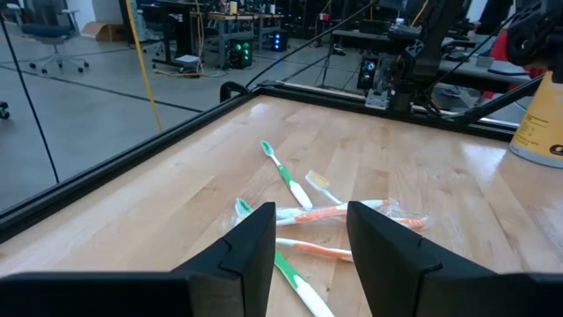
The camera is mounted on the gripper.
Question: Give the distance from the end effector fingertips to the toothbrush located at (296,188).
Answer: ~27.7 cm.

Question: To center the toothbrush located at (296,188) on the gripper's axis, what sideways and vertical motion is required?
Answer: Right 0.5 cm; down 11.1 cm.

